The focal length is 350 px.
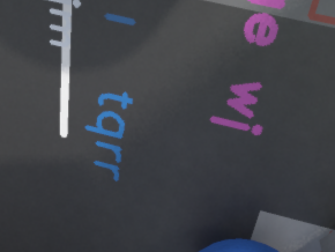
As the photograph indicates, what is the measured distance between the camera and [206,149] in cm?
14.0

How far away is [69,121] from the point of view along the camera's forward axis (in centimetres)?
15.1

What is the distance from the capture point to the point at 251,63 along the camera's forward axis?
12.6cm

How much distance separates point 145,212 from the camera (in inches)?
6.15
